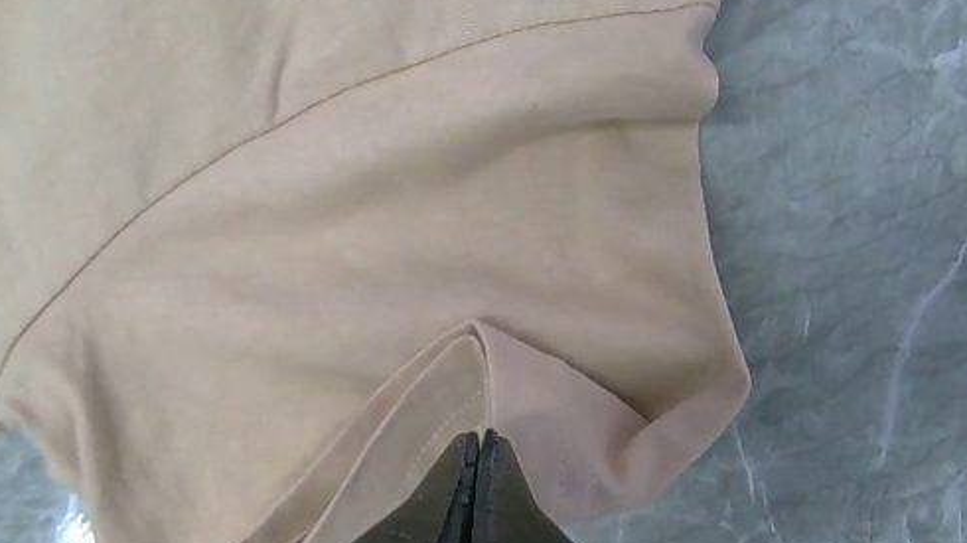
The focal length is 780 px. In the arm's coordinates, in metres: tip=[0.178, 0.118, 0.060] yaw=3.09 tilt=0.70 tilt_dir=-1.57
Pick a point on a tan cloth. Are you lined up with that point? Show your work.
Tan cloth: pixel (267, 192)
Where the gripper would land, going straight down: (495, 410)
Error right in the picture ~ -0.059 m
Error up in the picture ~ 0.051 m
Picture right, in the arm's axes = (cos(yaw), sin(yaw)) = (cos(3.09), sin(3.09)) = (-0.999, 0.052)
Picture up, in the arm's axes = (-sin(yaw), cos(yaw)) = (-0.052, -0.999)
Move = error right * picture right + error up * picture up = -0.059 * (-0.999, 0.052) + 0.051 * (-0.052, -0.999) = (0.056, -0.054) m
Goal = tip + move = (0.178, 0.118) + (0.056, -0.054) = (0.234, 0.064) m
Length of the move = sqrt(0.056**2 + (-0.054)**2) = 0.078 m
Lined up (within 0.02 m)? 0.078 >= 0.02, so no
